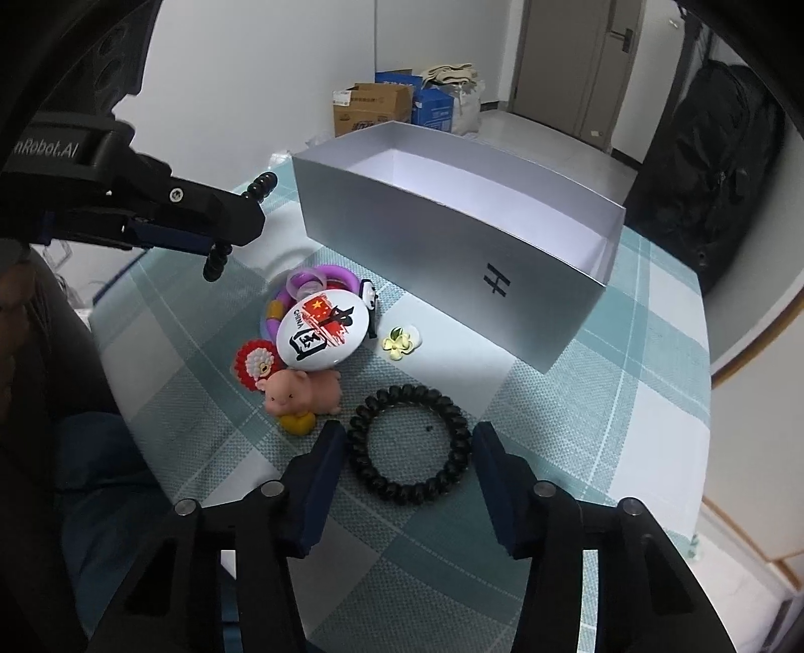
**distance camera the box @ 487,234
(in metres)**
Roughly 0.11 m.

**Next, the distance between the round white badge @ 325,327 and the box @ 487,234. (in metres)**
Around 0.07 m.

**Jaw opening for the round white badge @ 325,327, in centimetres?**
I'd estimate 4 cm.

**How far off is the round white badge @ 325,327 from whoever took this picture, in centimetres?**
The camera is 12 cm from the round white badge @ 325,327.

